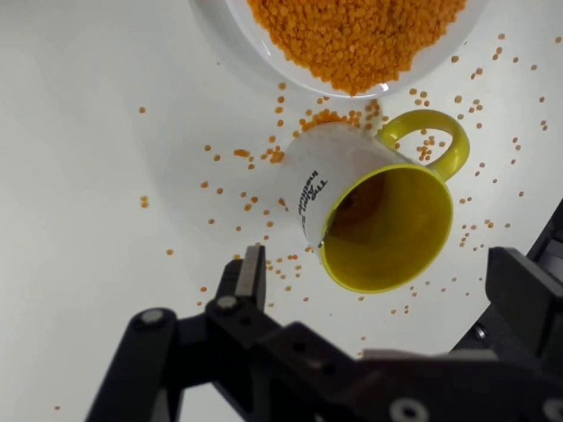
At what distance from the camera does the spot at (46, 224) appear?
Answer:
0.268 m
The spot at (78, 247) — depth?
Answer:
0.281 m
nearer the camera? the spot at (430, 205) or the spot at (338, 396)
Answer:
the spot at (338, 396)
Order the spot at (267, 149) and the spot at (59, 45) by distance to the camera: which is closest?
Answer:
the spot at (59, 45)
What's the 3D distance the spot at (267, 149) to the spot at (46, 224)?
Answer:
0.152 m
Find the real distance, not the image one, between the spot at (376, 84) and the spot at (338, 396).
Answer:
0.233 m
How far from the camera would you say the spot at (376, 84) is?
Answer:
0.269 m
